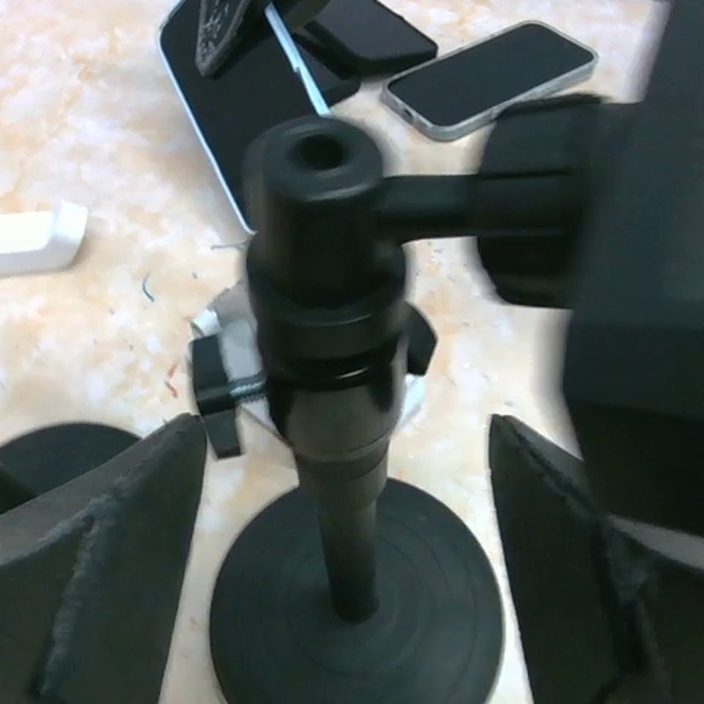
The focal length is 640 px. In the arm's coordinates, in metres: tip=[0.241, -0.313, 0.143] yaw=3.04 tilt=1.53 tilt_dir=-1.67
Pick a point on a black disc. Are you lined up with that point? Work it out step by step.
Black disc: at (418, 656)
Going straight down, the gripper lands at: (344, 434)
Error right in the image: about 0.016 m
Error up in the image: about -0.022 m
Image right, in the arm's axes = (cos(yaw), sin(yaw)) = (cos(3.04), sin(3.04)) = (-0.995, 0.101)
Image up, in the arm's axes = (-sin(yaw), cos(yaw)) = (-0.101, -0.995)
Move = error right * image right + error up * image up = 0.016 * (-0.995, 0.101) + (-0.022) * (-0.101, -0.995) = (-0.014, 0.024) m
Goal = tip + move = (0.241, -0.313) + (-0.014, 0.024) = (0.227, -0.289) m
Length of the move = sqrt((-0.014)^2 + 0.024^2) = 0.028 m
Lined up (within 0.02 m)? 0.028 >= 0.02, so no
